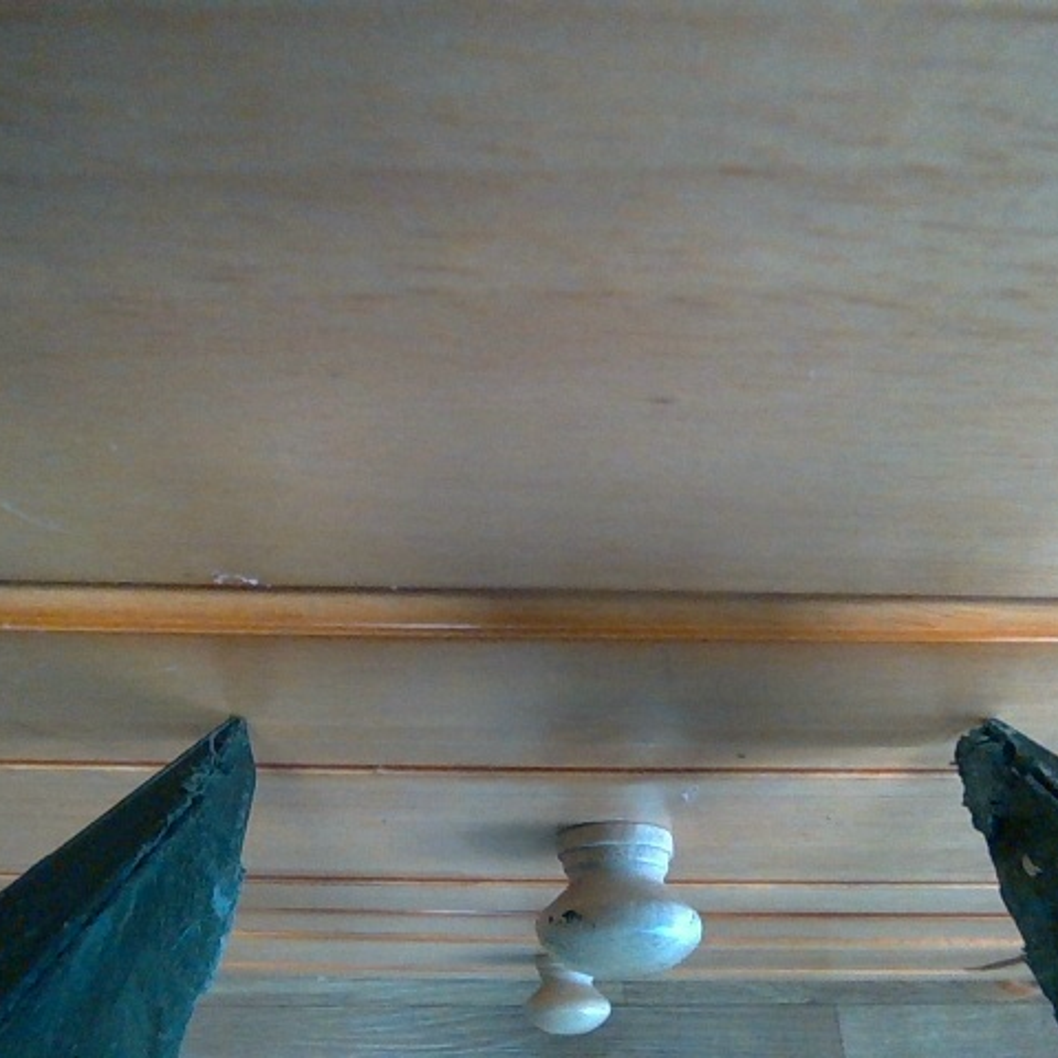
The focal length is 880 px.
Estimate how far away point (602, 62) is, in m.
0.043
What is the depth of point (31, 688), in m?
0.093
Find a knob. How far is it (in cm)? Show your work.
Position in the image: (618, 911)
Endpoints: (618, 823), (618, 977)
Size in pixels = 977 − 823 = 154 px
Real size ≈ 2.4 cm
Depth = focal length × real size / size in pixels = 880 × 2.4 / 154 = 13.7 cm
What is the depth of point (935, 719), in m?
0.099
